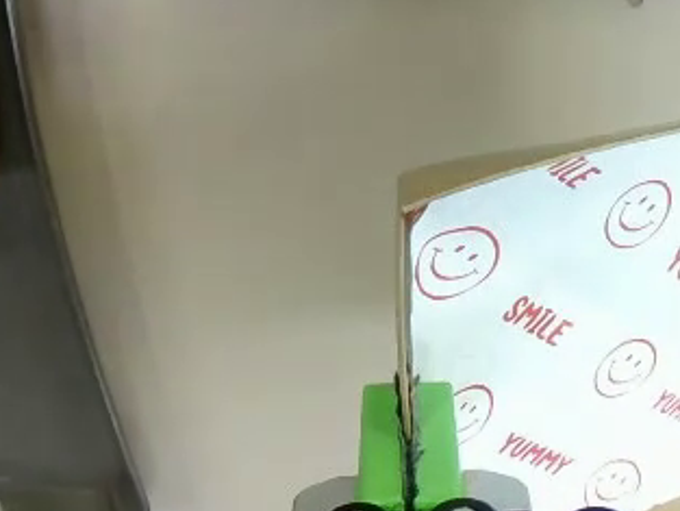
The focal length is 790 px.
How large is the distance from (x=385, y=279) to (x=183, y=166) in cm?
10.6

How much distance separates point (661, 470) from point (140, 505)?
29.4 centimetres

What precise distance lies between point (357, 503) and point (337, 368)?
10.91 inches

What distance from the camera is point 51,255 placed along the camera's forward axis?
353mm

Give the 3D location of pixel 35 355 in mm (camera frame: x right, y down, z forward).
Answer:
(-154, 52, 378)

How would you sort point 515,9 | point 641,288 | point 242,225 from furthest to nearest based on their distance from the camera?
point 242,225 → point 515,9 → point 641,288

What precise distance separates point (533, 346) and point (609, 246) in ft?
0.09

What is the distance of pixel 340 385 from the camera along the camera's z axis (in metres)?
0.39

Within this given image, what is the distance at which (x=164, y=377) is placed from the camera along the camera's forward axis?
388 mm

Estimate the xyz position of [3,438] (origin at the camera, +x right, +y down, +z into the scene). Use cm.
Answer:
(-18.7, 10.2, 40.3)

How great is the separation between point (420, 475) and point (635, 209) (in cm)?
7.3

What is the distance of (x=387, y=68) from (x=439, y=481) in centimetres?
23.5

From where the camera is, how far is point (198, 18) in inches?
12.34

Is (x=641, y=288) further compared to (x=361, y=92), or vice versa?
(x=361, y=92)

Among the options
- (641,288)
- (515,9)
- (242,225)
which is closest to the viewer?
(641,288)

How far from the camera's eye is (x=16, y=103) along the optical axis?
321mm

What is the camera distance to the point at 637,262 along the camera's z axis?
0.521ft

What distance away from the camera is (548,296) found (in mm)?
155

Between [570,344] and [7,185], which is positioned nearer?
[570,344]

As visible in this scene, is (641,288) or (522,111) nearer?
(641,288)

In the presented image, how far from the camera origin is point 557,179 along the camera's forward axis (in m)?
0.15

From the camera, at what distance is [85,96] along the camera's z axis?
1.071 ft

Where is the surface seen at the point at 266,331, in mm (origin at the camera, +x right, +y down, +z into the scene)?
(-36, 37, 377)
